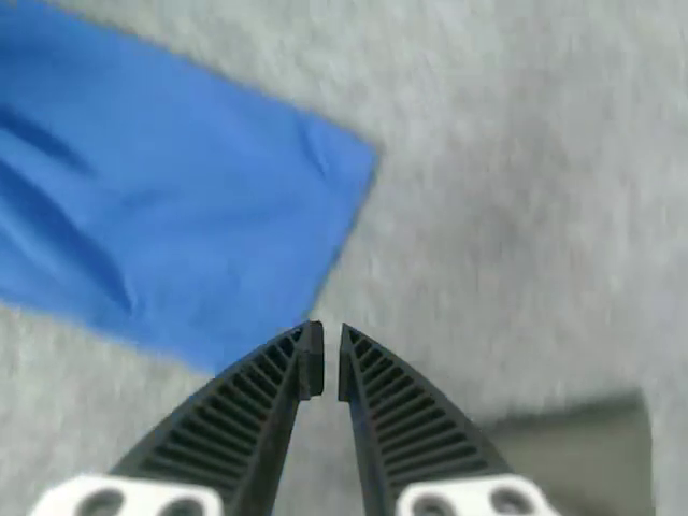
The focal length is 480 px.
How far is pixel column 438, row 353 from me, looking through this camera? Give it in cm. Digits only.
28.9
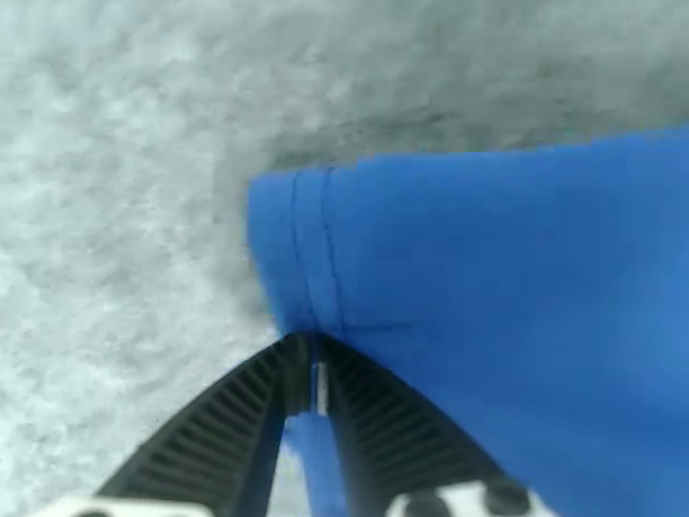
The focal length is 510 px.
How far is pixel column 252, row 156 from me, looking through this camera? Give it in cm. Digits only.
11.8
